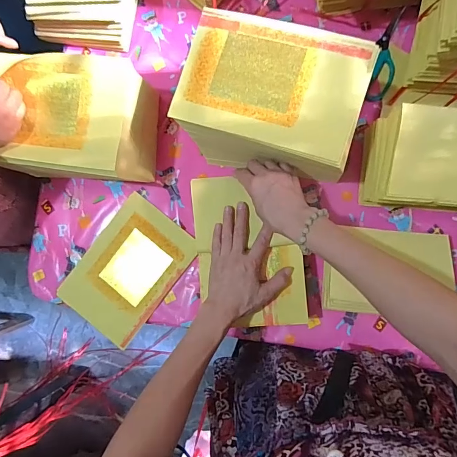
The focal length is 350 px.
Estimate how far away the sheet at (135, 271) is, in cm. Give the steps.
Endpoints: (168, 217), (86, 321)
Physical span ≈ 23.7 cm
Span in the image = √((168 - 86)² + (321 - 217)²) = 132 px
Distance from the camera = focal length × physical span / span in the image = 350 × 23.7 / 132 = 62.8 cm
